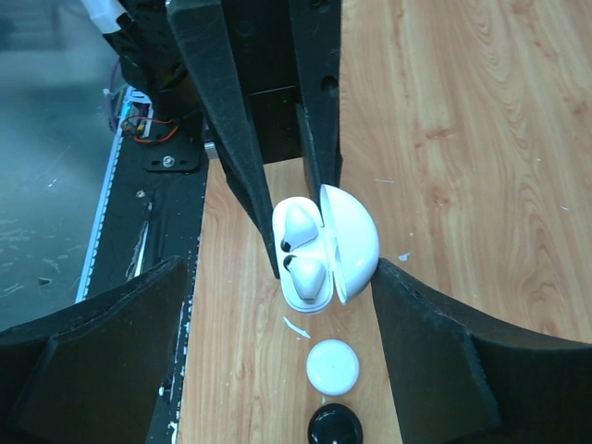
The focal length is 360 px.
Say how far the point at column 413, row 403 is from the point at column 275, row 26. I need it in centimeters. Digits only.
15.2

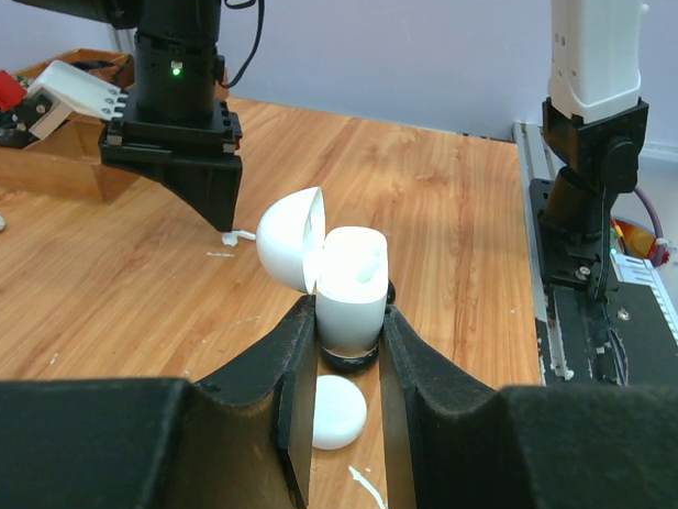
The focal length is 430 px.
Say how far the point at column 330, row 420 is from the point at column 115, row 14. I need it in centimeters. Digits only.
29.1

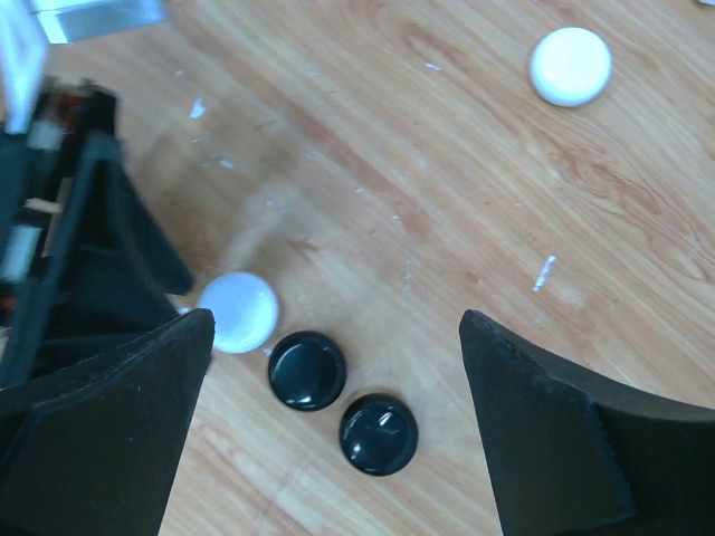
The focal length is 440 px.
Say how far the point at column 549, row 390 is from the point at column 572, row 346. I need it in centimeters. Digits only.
22.5

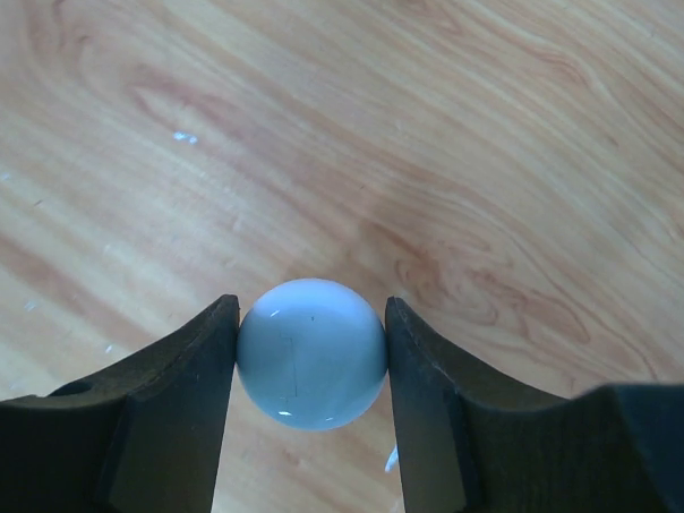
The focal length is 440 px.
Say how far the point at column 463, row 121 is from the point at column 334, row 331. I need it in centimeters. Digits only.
9.5

